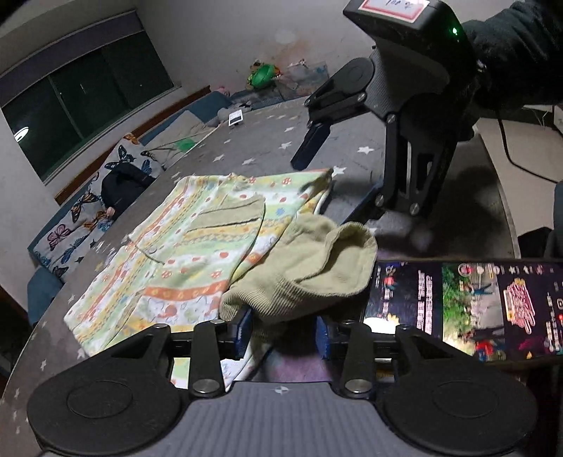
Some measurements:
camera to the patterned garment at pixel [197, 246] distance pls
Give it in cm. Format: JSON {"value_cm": 25.1}
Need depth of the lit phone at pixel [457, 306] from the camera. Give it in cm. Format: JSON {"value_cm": 11.9}
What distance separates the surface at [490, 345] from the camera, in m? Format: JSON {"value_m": 0.095}
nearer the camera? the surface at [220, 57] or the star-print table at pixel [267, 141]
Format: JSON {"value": "star-print table at pixel [267, 141]"}
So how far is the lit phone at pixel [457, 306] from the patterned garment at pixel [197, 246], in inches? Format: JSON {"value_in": 9.0}
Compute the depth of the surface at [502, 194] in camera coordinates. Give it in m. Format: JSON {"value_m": 0.165}
